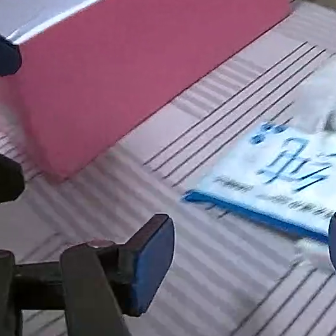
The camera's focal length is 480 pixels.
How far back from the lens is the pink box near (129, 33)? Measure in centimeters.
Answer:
30.1 cm
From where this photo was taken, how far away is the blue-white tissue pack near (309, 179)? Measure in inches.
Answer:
9.8 in
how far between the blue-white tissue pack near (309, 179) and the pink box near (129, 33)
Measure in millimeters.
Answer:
148 mm
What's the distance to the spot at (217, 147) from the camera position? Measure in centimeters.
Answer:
32.4 cm
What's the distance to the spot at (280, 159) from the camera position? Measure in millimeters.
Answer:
270 mm
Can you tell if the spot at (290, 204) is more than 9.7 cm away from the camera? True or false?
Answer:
true
